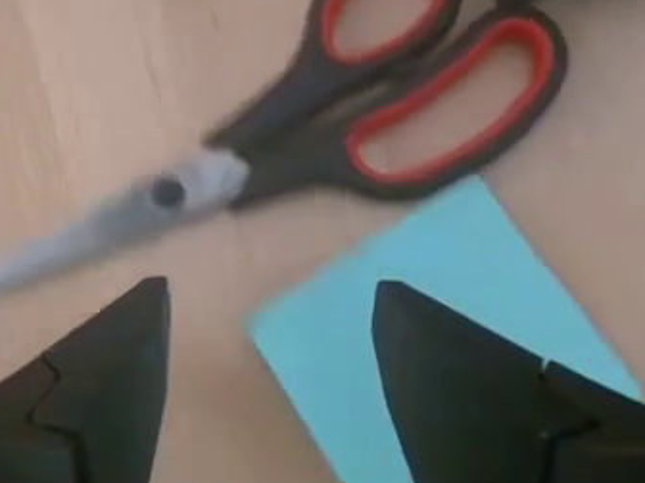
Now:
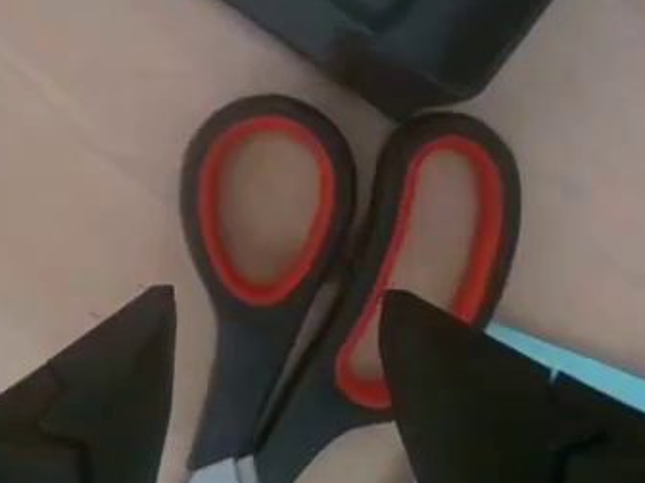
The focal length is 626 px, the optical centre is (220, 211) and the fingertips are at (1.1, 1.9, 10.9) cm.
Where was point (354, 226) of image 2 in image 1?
[426, 54]
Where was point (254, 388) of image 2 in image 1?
[292, 106]
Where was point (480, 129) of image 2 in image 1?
[553, 32]
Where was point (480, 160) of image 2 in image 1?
[542, 55]
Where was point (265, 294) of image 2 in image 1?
[341, 53]
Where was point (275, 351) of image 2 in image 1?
[320, 94]
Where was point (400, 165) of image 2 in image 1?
[481, 28]
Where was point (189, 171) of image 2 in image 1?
out of view
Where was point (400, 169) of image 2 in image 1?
[479, 31]
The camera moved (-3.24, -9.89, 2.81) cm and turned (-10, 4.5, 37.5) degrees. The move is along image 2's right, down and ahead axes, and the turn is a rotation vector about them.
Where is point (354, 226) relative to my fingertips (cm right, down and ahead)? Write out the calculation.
In image 1: (426, 54)
Lens distortion: small
With the camera's turn undone = (426, 54) rotated by (10, -4.5, -37.5) degrees = (209, -144)
Shift in y = -144 − 226 = -370 px
Pixels from centre = -144 − 211 = -355 px
Depth = (focal length × move down − pixels from centre × move ahead) / shift = (626 × (-9.89) − (-355) × 2.81) / (-370) = (-6191.14 − (-997.55)) / (-370) = -5193.59 / (-370) = 14.0 cm
Right of the camera = (x − centre x) × depth / focal length = (354 − 220) × 14.0 / 626 = 3.0 cm
Down from the camera = (y − centre y) × depth / focal length = (226 − 211) × 14.0 / 626 = 0.3 cm
Offset = (right, down, depth) − fingertips = (3.0, 0.3, 14.0) − (1.1, 1.9, 10.9) = (1.9, -1.6, 3.1) cm
Is that point where the fingertips would close? no
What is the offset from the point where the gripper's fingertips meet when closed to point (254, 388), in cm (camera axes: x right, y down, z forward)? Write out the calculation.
In image 1: (292, 106)
Lens distortion: small
With the camera's turn undone = (292, 106) rotated by (10, -4.5, -37.5) degrees = (130, -11)
Shift in y = -11 − 388 = -399 px
Pixels from centre = -11 − 211 = -222 px
Depth = (focal length × move down − pixels from centre × move ahead) / shift = (626 × (-9.89) − (-222) × 2.81) / (-399) = (-6191.14 − (-623.82)) / (-399) = -5567.32 / (-399) = 14.0 cm
Right of the camera = (x − centre x) × depth / focal length = (254 − 220) × 14.0 / 626 = 0.8 cm
Down from the camera = (y − centre y) × depth / focal length = (388 − 211) × 14.0 / 626 = 4.0 cm
Offset = (right, down, depth) − fingertips = (0.8, 4.0, 14.0) − (1.1, 1.9, 10.9) = (-0.3, 2.1, 3.1) cm
Is that point where the fingertips would close? no
